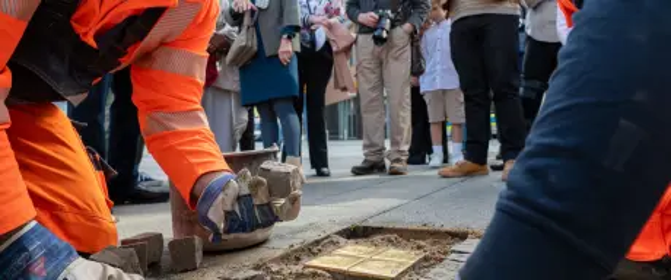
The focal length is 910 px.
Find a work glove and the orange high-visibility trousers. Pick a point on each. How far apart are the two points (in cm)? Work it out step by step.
Work glove: pixel (242, 206), depth ≈ 217.1 cm
Orange high-visibility trousers: pixel (60, 177), depth ≈ 224.1 cm
Gap across the image ≈ 46.3 cm
Depth gap = 224.1 − 217.1 = 7.0 cm
Total distance = √(gap across the image² + depth gap²) = √(46.3² + 7.0²) = 46.8 cm
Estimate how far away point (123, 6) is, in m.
2.051
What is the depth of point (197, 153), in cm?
219.9
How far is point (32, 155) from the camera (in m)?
2.224
